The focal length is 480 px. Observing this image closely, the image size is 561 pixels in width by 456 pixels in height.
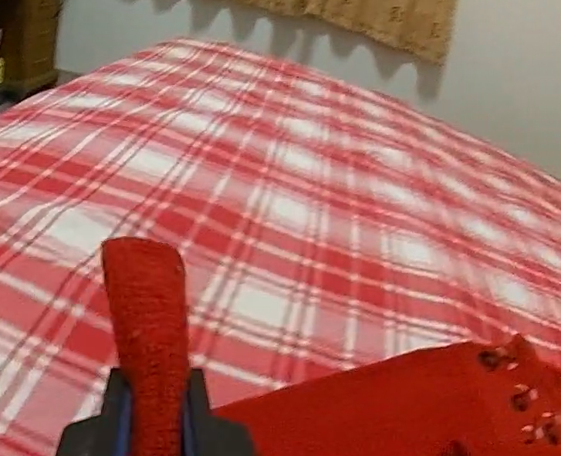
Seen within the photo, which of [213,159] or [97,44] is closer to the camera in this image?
[213,159]

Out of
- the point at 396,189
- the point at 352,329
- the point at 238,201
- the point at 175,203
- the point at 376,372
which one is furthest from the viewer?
the point at 396,189

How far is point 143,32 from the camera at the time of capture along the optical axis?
2096 millimetres

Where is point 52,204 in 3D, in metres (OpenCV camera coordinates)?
(-0.203, -0.023, 0.388)

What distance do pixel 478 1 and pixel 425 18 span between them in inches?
11.88

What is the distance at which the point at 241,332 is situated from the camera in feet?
1.178

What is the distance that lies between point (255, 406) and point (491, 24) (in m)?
2.218

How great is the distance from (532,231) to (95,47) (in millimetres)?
2116

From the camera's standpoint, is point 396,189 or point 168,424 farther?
point 396,189

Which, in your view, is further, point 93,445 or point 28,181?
point 28,181

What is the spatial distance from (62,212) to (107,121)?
23.0 centimetres

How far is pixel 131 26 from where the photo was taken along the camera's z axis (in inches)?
81.86

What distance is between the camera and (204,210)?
1.561 ft

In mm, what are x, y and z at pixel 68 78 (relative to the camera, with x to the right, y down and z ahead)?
(-1065, -808, 2201)

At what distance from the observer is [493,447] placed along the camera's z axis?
1.083 feet

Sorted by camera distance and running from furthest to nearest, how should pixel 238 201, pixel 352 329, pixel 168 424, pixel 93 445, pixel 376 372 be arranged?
pixel 238 201, pixel 352 329, pixel 376 372, pixel 168 424, pixel 93 445

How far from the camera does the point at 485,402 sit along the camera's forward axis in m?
0.374

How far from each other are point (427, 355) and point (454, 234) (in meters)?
0.299

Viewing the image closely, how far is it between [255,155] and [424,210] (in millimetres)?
263

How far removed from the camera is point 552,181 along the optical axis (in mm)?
1326

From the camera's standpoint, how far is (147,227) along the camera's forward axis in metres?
0.416

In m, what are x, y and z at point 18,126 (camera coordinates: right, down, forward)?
(-0.320, -0.135, 0.515)

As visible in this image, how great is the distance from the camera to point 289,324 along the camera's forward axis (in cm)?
38.7
